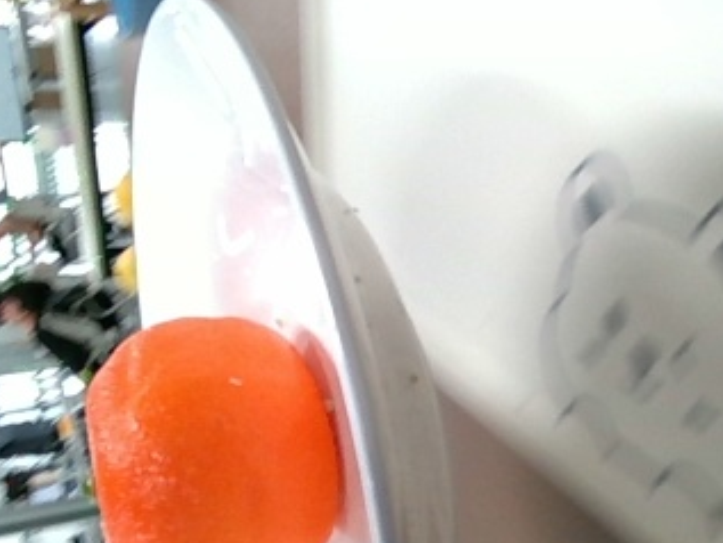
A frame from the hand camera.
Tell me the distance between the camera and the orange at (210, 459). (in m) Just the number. 0.202
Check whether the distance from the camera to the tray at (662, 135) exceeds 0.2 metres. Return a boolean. true
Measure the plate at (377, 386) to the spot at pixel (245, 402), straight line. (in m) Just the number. 0.070
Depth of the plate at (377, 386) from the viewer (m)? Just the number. 0.145
